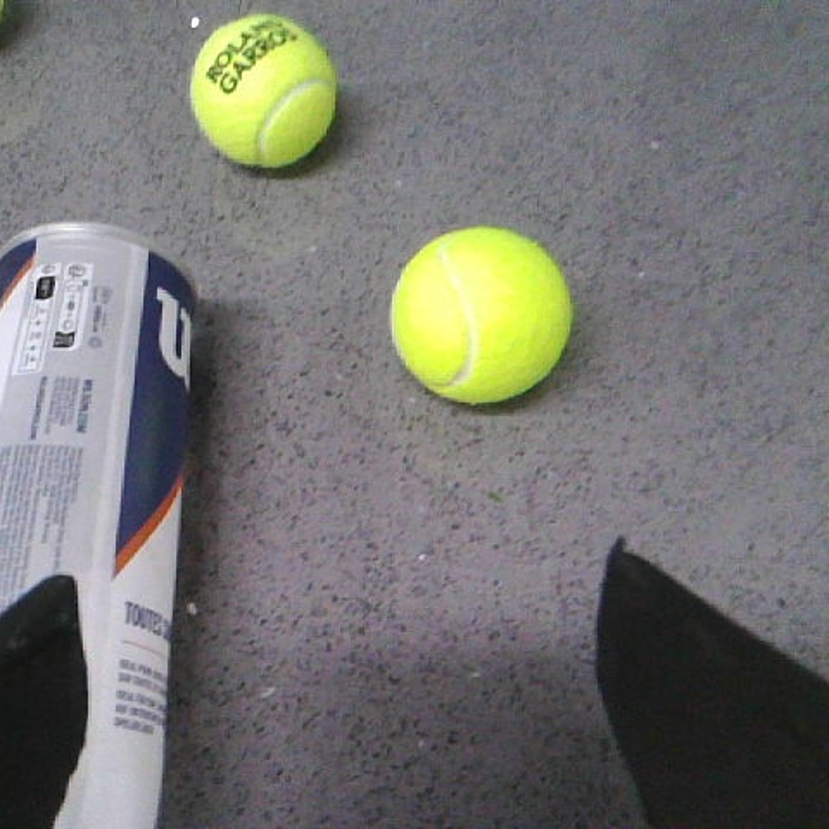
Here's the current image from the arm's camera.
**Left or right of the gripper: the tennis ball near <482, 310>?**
Right.

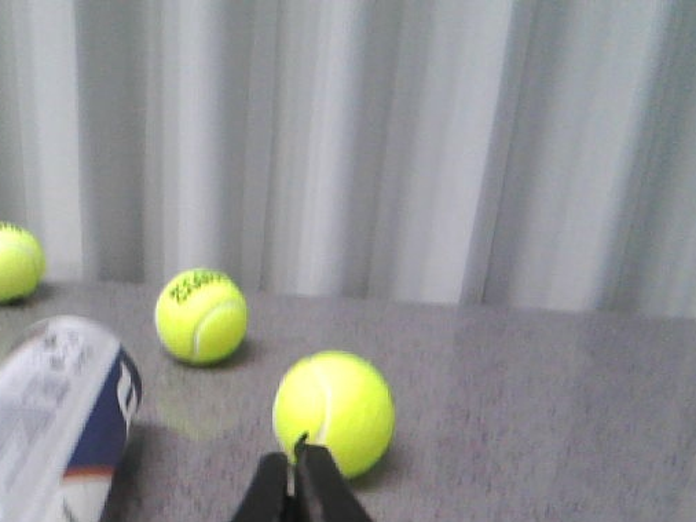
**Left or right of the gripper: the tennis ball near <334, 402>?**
Right.

